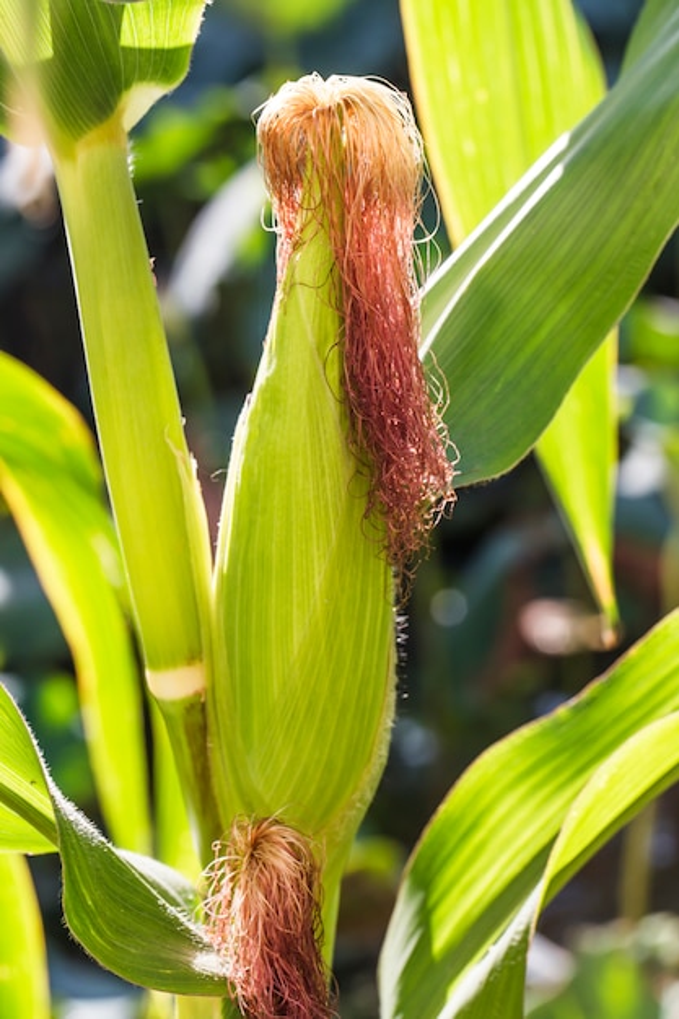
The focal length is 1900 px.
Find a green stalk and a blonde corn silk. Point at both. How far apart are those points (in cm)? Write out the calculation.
Green stalk: at (144, 443), depth ≈ 59.7 cm
Blonde corn silk: at (375, 280), depth ≈ 59.1 cm
Offset in the image plane ≈ 8.8 cm
Depth offset = 59.7 − 59.1 = 0.6 cm
Total distance = √(offset in the image plane² + depth offset²) = √(8.8² + 0.6²) = 8.8 cm
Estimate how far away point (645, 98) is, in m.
0.670
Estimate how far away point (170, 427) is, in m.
0.599
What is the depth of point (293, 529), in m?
0.594
